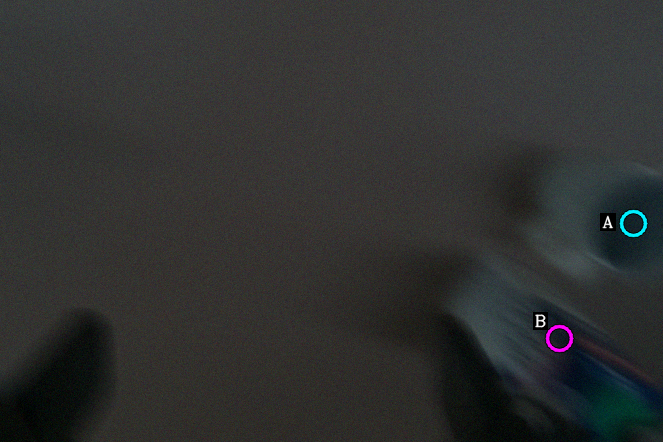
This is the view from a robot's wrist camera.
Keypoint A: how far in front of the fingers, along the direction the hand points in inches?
13.0 in.

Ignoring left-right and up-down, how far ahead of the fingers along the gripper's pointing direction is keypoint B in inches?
That'd be 9.1 in.

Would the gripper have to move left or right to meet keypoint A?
Easy: right.

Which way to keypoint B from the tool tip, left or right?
My answer: right.

